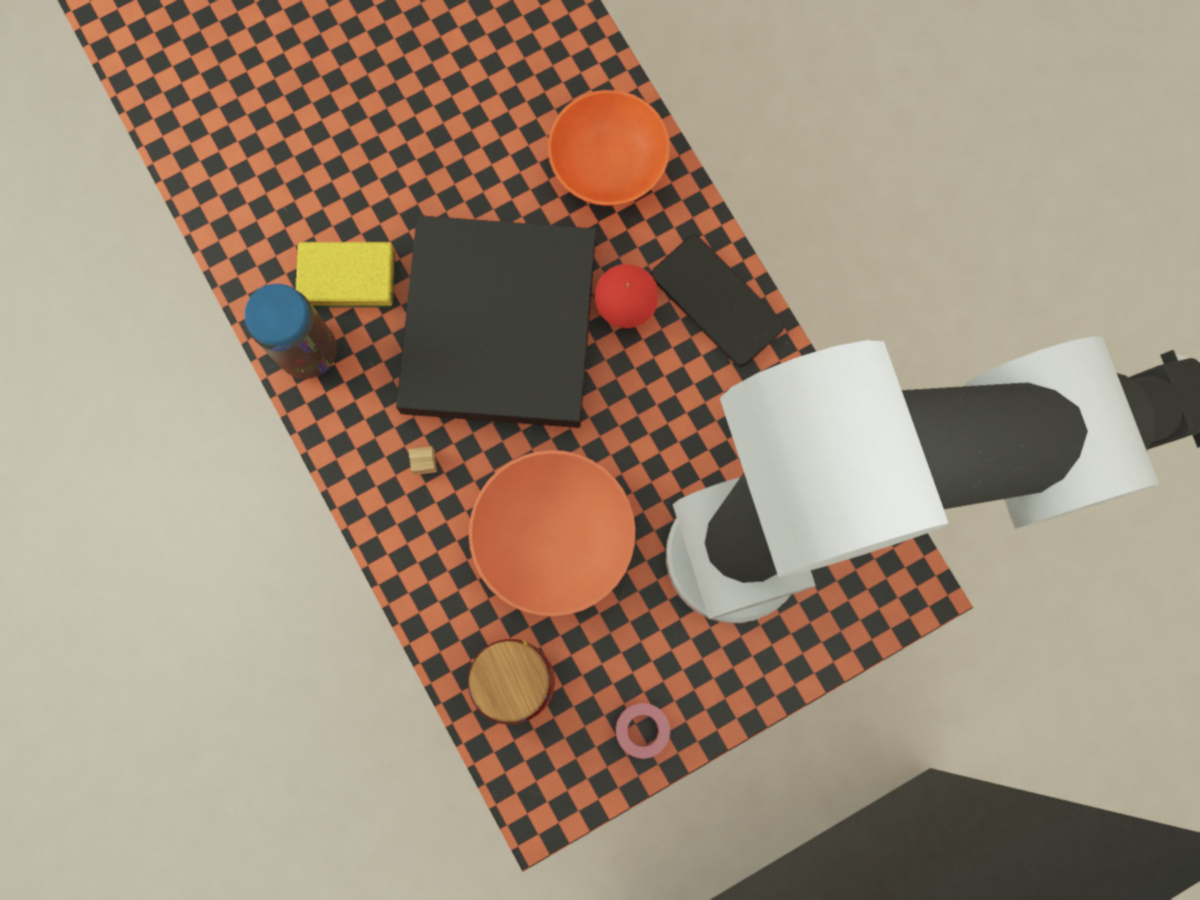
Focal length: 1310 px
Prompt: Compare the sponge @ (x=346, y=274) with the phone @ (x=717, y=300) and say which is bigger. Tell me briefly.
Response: The phone is the larger one.

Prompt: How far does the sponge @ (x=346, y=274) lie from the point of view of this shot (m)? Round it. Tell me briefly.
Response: I'd say 1.4m.

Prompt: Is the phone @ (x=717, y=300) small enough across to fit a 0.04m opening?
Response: No

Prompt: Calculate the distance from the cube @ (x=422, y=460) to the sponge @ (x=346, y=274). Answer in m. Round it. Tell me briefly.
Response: Straight line: 0.2m.

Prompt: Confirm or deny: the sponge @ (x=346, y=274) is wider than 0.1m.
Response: No

